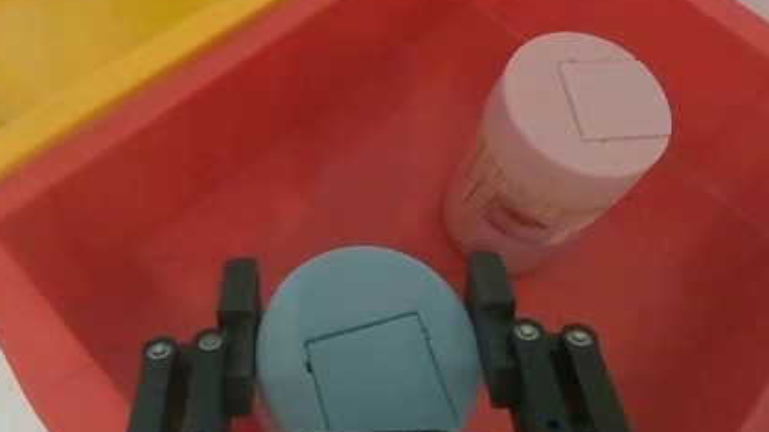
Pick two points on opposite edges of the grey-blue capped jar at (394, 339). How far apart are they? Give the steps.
True size ≈ 4.6 cm
Edges: (259, 346), (474, 335)
Size in pixels = √((474 − 259)² + (346 − 335)²) = 215 px
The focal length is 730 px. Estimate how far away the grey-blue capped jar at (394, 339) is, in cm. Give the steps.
Depth = focal length × true size ÷ size in pixels = 730 × 4.6 ÷ 215 = 15.6 cm
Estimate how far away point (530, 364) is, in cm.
14.2
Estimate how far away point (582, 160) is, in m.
0.20
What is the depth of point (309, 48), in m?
0.24
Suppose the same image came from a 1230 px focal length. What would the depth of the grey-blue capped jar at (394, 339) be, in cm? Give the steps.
Depth = focal length × true size ÷ size in pixels = 1230 × 4.6 ÷ 215 = 26.3 cm
